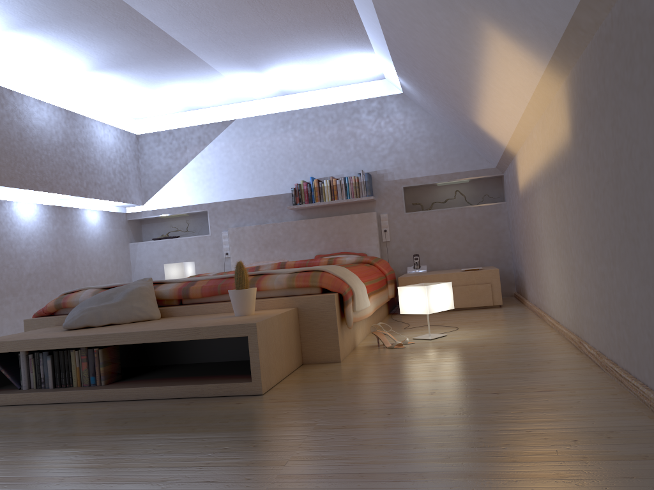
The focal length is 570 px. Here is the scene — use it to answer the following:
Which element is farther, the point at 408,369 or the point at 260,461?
the point at 408,369

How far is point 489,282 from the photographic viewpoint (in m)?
4.82

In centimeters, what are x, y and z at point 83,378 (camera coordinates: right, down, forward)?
(-114, 62, 265)

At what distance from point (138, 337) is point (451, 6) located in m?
2.15

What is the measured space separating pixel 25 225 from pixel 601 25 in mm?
4816

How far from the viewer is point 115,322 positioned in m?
2.98

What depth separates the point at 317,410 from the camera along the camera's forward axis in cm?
206

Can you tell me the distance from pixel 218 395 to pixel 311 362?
0.69 m

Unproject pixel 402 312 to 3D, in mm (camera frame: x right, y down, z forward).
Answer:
(469, 417, 3508)

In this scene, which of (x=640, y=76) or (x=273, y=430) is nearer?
(x=640, y=76)

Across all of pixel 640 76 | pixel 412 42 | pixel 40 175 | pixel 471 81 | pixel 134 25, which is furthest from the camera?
pixel 40 175

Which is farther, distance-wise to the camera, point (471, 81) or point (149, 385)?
point (471, 81)

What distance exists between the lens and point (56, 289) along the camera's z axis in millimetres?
5341

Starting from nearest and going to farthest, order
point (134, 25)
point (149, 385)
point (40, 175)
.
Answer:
point (149, 385) → point (134, 25) → point (40, 175)

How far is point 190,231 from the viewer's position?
662cm

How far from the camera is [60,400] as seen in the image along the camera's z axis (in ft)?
8.54

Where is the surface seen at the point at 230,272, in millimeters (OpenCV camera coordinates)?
(-883, 248, 5169)

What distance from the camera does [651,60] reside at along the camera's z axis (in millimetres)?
1484

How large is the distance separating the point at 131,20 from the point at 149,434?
318 centimetres

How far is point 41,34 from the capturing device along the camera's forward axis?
414 centimetres

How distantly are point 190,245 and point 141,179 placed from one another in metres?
0.98

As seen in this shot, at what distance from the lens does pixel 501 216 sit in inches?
224

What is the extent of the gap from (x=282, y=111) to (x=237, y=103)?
0.54m
